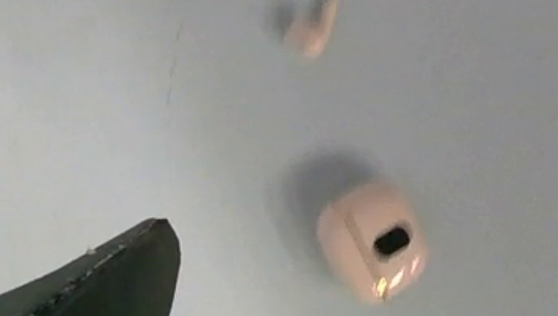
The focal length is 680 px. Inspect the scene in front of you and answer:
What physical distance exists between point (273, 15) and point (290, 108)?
43 millimetres

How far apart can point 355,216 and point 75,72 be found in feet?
0.436

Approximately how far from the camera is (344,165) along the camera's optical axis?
1.059 ft

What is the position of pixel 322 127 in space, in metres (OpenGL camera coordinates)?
(0.021, 0.014, -0.318)

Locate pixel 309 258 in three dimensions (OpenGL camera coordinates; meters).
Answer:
(0.016, -0.047, -0.325)

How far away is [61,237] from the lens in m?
0.304

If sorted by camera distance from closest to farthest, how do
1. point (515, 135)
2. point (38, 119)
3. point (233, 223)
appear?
point (38, 119)
point (233, 223)
point (515, 135)

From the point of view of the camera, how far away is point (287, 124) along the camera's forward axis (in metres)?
0.315

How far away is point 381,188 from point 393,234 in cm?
2.2

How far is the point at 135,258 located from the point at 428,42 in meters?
0.228

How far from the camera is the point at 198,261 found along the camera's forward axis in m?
0.316

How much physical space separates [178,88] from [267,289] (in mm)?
101

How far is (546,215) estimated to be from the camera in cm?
34.8

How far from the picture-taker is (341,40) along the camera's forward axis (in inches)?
12.36

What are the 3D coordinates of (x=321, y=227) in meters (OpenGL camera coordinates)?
(0.020, -0.031, -0.310)

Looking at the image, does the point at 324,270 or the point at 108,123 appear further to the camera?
the point at 324,270

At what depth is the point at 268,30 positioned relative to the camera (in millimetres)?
307

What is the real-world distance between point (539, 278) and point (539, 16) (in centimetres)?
13.9

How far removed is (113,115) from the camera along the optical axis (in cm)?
30.0

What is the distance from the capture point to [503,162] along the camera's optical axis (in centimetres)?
33.9

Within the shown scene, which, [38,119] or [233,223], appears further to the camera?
[233,223]

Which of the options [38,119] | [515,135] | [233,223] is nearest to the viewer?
[38,119]
